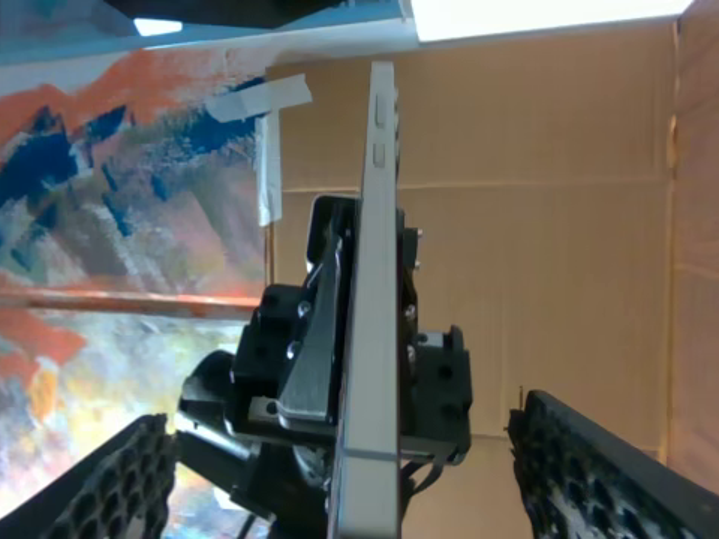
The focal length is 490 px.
Work out how far the surface at (569, 267) is from the surface at (511, 261).
Answer:
approx 8.2 centimetres
Work out how far the surface at (508, 358) is from the surface at (328, 384).
Answer:
approx 63.4 centimetres
Work out how far the surface at (107, 80) is from the surface at (382, 324).
Answer:
approx 104.2 centimetres
Please report the distance between the lens and the surface at (508, 358).
Answer:
Depth: 75.6 centimetres.
From where this photo was taken, how far away is the surface at (107, 80)?
Answer:
It's roughly 91.5 centimetres from the lens.
